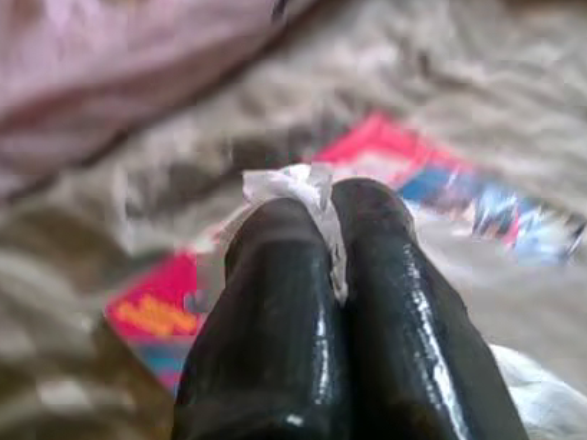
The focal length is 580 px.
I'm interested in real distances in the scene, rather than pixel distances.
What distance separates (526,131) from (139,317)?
10.78 inches

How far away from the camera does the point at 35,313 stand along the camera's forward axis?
0.295m

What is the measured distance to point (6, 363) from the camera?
11.41 inches

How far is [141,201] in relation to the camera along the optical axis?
1.041 feet

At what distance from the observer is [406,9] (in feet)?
1.488

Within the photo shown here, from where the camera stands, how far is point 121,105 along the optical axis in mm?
358

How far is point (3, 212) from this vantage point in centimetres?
32.3

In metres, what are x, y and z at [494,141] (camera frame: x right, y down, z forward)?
(0.133, -0.052, 0.378)

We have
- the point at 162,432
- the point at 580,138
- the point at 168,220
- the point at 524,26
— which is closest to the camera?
the point at 162,432

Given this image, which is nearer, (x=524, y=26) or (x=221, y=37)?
(x=221, y=37)

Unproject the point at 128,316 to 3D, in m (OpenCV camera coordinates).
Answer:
(-0.081, 0.047, 0.288)

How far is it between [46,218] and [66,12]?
0.565ft

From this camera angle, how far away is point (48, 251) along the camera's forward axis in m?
0.310

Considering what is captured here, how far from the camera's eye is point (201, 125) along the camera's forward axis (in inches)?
14.62

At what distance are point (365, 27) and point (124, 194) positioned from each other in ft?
0.762

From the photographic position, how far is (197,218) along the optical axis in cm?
32.3

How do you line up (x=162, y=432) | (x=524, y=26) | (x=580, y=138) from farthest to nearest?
(x=524, y=26)
(x=580, y=138)
(x=162, y=432)

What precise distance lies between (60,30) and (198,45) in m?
0.100

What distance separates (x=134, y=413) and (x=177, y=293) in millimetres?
59

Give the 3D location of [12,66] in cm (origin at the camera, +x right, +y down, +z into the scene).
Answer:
(-18.3, -10.0, 37.4)

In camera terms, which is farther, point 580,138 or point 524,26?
point 524,26

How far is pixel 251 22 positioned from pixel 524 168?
0.204 meters
